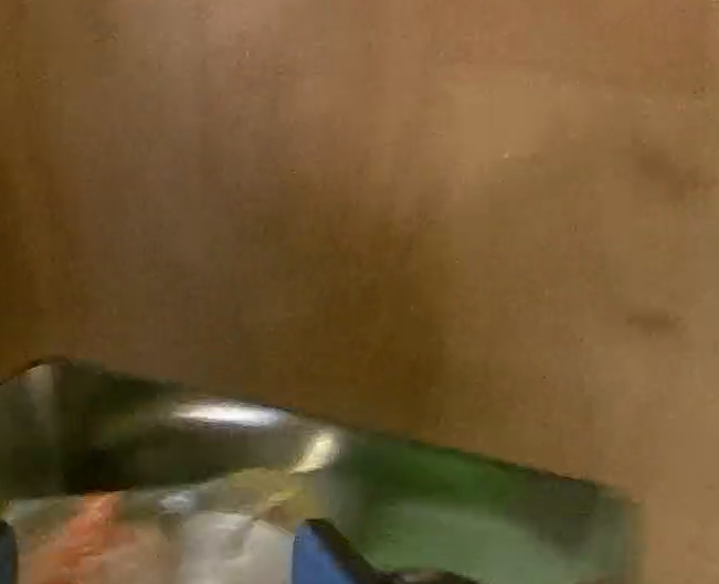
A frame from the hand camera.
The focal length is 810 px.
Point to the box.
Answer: <504, 506>
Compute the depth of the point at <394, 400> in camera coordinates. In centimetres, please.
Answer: About 31.3 centimeters.
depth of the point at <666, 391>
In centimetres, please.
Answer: About 27.7 centimeters.
